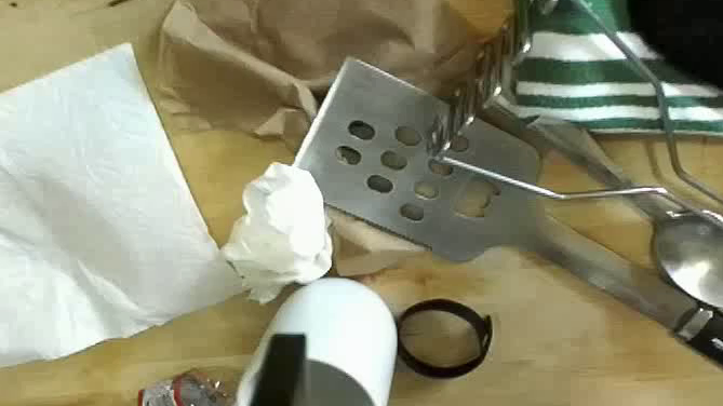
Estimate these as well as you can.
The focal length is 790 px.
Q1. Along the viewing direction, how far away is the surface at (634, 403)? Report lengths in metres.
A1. 0.502 m.

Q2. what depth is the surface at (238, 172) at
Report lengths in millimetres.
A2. 479 mm.

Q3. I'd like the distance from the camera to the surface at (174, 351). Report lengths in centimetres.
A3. 55.3 cm.

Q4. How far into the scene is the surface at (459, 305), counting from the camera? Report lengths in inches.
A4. 19.1 in.

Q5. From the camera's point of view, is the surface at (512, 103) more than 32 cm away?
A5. Yes.

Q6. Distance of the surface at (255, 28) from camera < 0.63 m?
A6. Yes.

